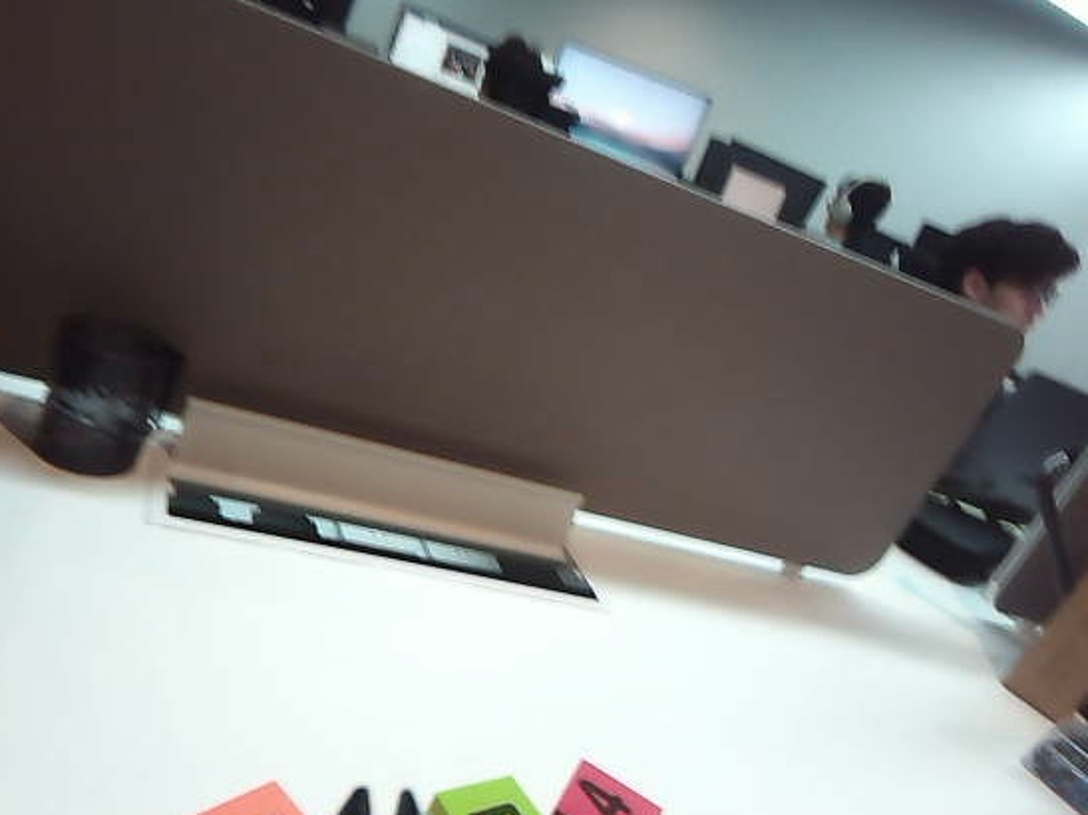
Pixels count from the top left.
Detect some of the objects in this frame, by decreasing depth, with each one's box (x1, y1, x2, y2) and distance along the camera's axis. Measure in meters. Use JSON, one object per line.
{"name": "computer monitor", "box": [694, 137, 825, 227], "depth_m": 4.579}
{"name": "computer monitor", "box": [551, 44, 712, 177], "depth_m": 4.351}
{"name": "black mesh cup", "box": [32, 316, 183, 475], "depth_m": 0.641}

